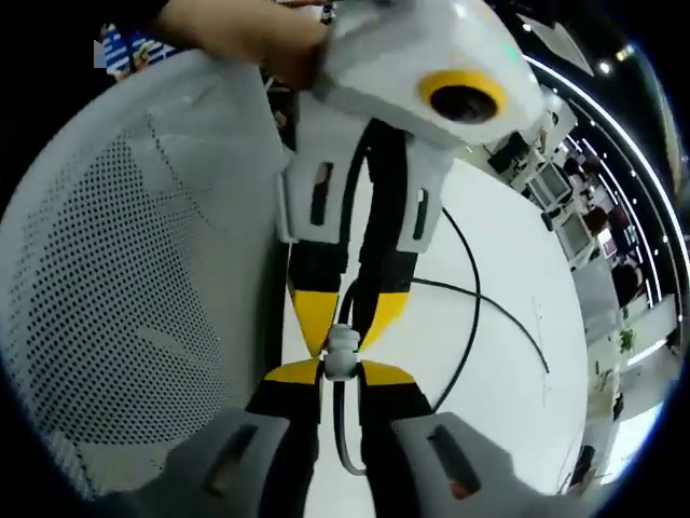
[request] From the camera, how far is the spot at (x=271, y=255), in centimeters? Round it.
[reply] 28
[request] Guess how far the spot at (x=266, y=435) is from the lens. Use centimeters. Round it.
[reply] 5
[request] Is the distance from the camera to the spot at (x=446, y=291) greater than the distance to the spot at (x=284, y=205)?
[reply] Yes.
